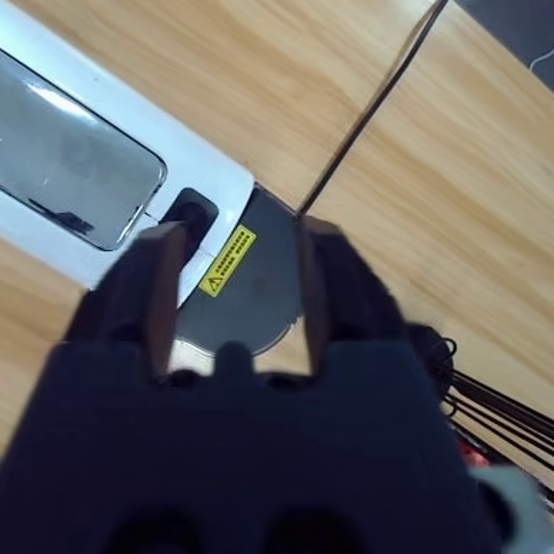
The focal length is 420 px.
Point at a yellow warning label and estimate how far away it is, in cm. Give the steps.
Position in the image: (213, 287)
Opposite edges: (206, 292), (248, 230)
Span in the image = sqrt((248 - 206)^2 + (292 - 230)^2) = 75 px
True span: about 4.4 cm
Depth = focal length * true span / span in the image = 420 * 4.4 / 75 = 24.6 cm
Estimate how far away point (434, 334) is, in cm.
45.8
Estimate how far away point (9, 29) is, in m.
0.185
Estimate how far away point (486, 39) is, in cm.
45.5
